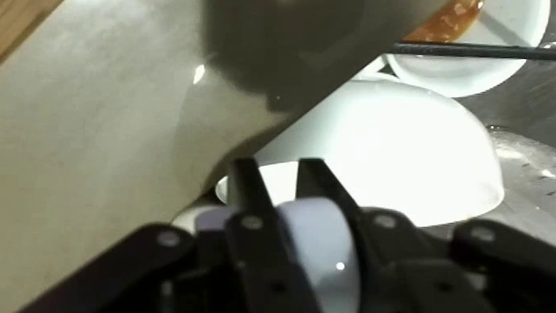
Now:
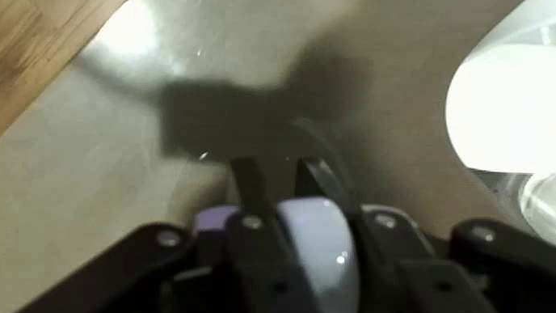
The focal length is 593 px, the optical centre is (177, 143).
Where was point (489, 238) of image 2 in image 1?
on the gripper
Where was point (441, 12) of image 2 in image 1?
[145, 192]
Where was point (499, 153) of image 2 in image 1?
hidden
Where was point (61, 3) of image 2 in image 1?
out of view
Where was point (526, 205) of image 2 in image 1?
hidden
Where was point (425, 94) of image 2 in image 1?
hidden
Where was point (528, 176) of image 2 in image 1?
hidden
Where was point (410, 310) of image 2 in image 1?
on the gripper
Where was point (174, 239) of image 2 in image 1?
on the gripper
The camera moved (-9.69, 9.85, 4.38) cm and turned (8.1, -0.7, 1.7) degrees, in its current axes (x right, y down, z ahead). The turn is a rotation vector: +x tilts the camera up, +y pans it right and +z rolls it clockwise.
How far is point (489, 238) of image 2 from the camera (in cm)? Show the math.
Same point in image 1: it moves with the camera, so can't triangulate
Depth by eye ≈ 11.9 cm
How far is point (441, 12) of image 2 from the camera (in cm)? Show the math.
Same point in image 1: (145, 192)
Lens distortion: small
With the camera's turn undone = (145, 192) rotated by (-8.1, 0.7, -1.7) degrees = (154, 279)
Parallax in x = 154 - 441 = -287 px
Pixels from centre = 154 - 177 = -23 px
Depth = (focal length * move right - pixels from centre * move ahead) / parallax = (593 * (-9.69) - (-23) * 4.38) / (-287) = (-5746.17 - (-100.74)) / (-287) = -5645.43 / (-287) = 19.7 cm
